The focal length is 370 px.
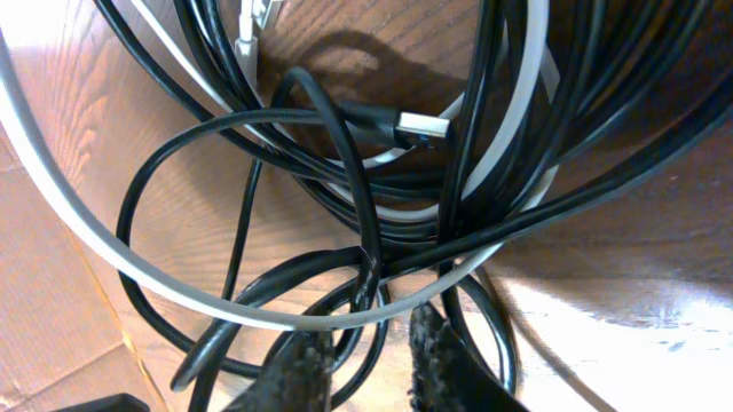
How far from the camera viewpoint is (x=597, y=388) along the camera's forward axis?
3.76 inches

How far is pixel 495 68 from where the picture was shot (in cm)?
7.9

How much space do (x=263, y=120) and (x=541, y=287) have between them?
0.090 meters

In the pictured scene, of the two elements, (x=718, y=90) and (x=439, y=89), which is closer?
(x=718, y=90)

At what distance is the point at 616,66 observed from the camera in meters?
0.067

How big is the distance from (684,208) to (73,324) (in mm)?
905

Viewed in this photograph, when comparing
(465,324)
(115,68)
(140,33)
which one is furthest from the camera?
(115,68)

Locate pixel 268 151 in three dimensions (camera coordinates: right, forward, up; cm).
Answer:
(-3.2, 12.6, 1.8)

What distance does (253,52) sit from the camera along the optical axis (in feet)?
0.439

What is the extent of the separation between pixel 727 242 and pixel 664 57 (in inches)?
1.41

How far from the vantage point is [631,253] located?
0.257 feet

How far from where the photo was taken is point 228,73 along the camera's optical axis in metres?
0.121

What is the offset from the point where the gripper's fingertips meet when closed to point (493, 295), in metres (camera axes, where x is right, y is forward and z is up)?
(0.038, 0.012, 0.009)

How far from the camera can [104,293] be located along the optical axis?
0.730m

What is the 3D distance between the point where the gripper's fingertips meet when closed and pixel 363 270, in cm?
1.8

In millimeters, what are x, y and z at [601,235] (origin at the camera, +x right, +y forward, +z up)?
(52, 81, -7)

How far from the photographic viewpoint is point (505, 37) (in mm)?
78

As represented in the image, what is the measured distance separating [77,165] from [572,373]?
0.529 metres

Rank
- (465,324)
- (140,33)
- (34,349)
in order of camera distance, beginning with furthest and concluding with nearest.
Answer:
(34,349) → (140,33) → (465,324)

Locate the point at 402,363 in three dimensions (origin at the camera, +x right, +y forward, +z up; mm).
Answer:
(7, 70, -30)

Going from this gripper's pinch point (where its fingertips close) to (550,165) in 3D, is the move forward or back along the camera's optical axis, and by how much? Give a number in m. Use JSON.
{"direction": "back", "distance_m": 0.018}

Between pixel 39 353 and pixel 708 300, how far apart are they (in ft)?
2.990

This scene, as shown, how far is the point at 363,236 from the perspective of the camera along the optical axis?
9.8 centimetres

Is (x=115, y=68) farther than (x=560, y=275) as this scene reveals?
Yes

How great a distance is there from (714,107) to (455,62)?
0.049 meters

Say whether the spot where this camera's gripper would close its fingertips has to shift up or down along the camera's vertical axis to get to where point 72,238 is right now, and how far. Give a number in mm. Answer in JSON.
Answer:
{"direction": "down", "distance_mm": 32}
